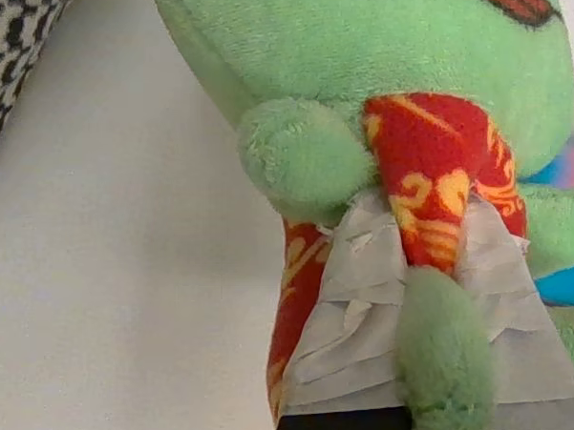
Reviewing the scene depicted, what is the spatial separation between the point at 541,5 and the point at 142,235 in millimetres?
158

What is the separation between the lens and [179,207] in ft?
0.82

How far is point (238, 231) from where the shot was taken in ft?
0.82

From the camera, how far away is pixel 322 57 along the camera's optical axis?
13.3 centimetres

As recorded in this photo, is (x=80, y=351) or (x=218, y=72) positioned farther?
(x=80, y=351)

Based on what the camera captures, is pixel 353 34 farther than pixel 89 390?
No

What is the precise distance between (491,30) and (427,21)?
0.062ft

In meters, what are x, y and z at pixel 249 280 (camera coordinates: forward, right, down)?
(0.242, -0.014, 0.025)

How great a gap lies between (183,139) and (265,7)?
0.14m

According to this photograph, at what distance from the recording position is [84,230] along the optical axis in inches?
9.17

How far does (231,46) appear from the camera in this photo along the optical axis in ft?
0.44

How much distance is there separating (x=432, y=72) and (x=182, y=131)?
6.01 inches

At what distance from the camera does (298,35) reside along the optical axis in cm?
13.2

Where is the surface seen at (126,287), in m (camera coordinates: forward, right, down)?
(0.227, -0.056, 0.026)

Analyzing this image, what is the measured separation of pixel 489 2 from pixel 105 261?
0.513 feet

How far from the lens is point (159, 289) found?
0.754ft

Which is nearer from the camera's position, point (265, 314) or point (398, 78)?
point (398, 78)

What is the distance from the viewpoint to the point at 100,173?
24.8cm

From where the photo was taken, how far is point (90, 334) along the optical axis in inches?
8.49

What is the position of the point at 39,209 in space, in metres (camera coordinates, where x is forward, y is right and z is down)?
(0.234, -0.088, -0.002)

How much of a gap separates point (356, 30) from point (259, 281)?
13.0 centimetres
